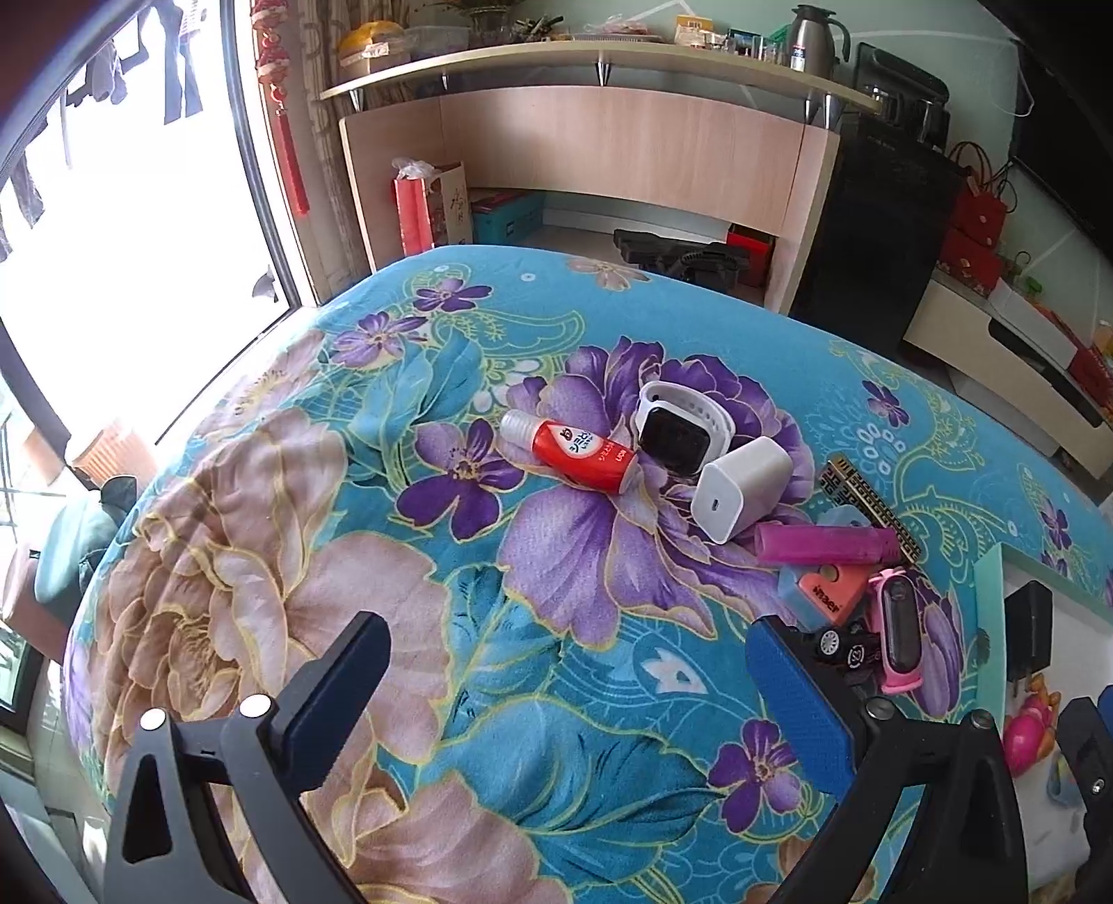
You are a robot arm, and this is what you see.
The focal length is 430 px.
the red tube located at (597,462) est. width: 0.024 m
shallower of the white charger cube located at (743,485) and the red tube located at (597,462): The white charger cube
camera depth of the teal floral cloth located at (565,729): 0.149 m
